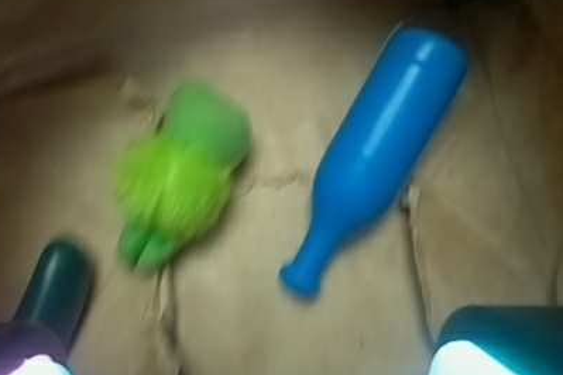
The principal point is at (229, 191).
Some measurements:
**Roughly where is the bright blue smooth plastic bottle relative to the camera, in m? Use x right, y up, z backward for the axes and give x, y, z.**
(0.056, 0.013, -0.175)

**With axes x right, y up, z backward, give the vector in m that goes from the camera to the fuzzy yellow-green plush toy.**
(-0.020, 0.004, -0.172)

